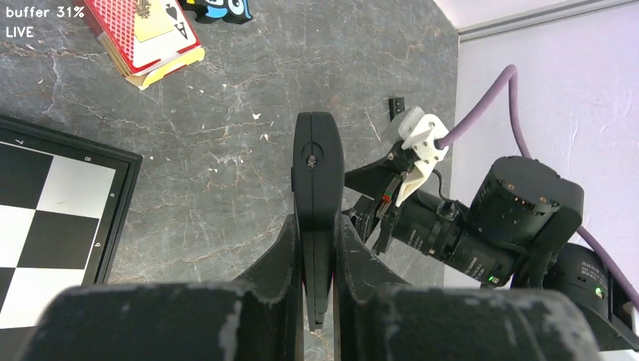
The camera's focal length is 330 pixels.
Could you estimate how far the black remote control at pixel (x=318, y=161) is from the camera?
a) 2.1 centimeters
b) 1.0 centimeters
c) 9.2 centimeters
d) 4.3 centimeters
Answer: c
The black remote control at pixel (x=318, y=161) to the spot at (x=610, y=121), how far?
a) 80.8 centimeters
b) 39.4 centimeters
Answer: a
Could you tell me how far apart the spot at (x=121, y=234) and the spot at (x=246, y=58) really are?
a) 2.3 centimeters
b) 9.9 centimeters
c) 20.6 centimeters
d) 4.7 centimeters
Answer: c
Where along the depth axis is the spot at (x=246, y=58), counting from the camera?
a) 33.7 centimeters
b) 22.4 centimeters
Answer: a
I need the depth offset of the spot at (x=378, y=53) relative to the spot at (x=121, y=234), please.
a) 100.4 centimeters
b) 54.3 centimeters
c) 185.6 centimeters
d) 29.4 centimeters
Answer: d
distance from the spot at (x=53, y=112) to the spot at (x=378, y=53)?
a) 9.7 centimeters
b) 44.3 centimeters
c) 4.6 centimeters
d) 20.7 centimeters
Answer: b
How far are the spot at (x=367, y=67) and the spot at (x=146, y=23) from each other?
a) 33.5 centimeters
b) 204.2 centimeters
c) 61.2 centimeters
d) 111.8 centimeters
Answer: a
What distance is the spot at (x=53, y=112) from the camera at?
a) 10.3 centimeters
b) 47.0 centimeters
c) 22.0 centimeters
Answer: c
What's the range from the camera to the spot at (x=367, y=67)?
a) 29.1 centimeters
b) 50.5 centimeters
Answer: b
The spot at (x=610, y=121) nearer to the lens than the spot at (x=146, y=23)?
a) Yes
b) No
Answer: b
